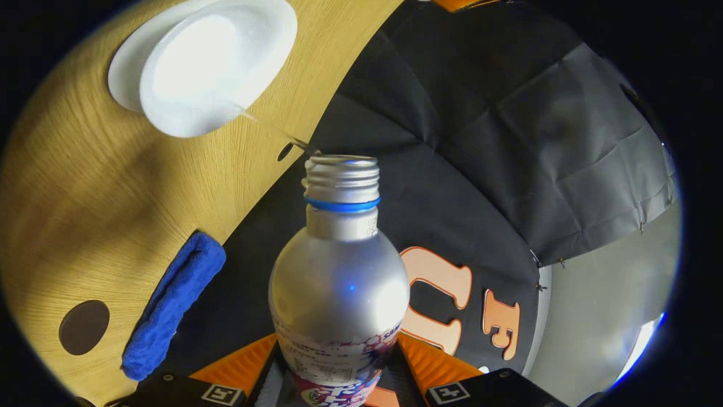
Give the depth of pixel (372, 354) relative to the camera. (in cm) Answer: About 7.5 centimeters from the camera.
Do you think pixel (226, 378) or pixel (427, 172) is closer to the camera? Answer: Pixel (226, 378), by the look of it.
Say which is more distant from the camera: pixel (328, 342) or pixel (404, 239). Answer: Pixel (404, 239) is deeper.
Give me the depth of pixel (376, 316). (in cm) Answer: I'd say 7.0 centimeters.
